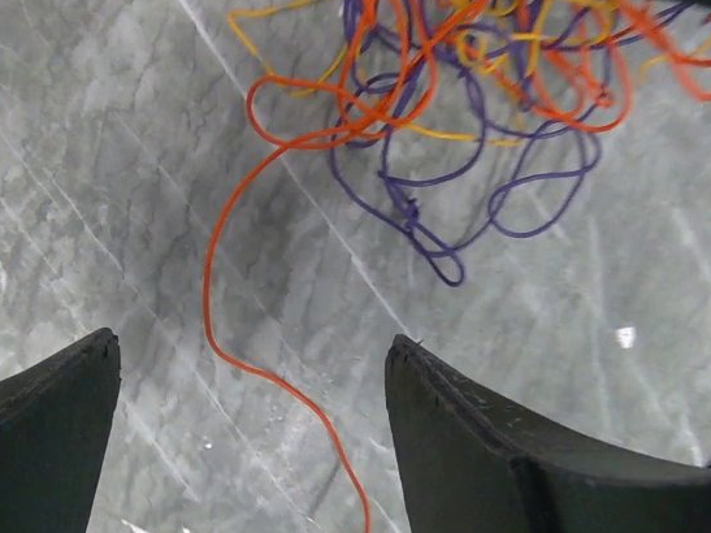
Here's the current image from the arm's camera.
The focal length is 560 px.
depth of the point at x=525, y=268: 24.4 centimetres.
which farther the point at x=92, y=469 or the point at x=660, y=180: The point at x=660, y=180.
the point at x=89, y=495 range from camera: 11.8 centimetres.
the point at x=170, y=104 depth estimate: 19.8 centimetres.
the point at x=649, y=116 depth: 25.4 centimetres.
